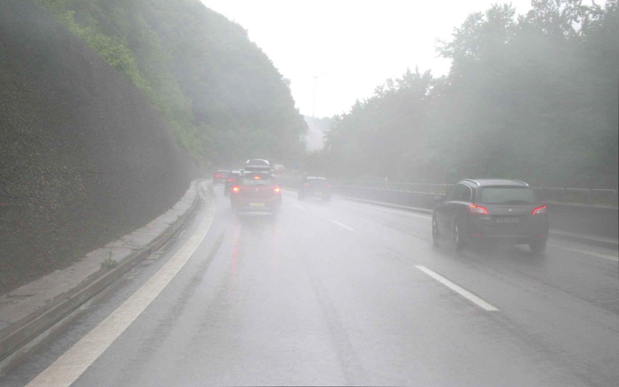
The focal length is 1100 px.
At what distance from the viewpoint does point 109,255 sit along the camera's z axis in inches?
720

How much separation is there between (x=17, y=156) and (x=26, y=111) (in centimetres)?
153

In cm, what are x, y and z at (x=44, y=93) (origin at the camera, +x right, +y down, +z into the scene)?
(-409, -149, 1715)

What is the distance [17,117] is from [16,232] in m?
2.24

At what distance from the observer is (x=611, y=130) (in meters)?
56.1

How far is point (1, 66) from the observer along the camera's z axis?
14.9 metres

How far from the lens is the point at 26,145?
49.0 ft

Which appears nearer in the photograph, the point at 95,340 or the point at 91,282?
the point at 95,340

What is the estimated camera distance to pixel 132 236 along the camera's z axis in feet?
74.0

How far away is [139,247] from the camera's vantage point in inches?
775

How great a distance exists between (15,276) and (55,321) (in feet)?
6.05

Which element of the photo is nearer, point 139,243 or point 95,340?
point 95,340

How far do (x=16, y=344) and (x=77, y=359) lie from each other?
521 mm

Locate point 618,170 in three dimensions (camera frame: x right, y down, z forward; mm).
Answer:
(17246, -1049, 61228)

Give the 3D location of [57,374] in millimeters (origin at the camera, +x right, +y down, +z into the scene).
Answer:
(-1910, 1400, 8438)

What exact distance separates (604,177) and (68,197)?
48783 mm

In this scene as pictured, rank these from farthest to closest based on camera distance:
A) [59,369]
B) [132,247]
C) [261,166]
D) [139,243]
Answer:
1. [261,166]
2. [139,243]
3. [132,247]
4. [59,369]

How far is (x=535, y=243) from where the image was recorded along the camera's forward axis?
2019 centimetres

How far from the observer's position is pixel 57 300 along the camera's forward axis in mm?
12342

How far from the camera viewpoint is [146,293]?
1400cm

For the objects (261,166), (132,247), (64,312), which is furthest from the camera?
(261,166)

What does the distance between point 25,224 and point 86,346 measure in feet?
13.7

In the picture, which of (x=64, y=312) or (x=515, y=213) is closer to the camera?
(x=64, y=312)
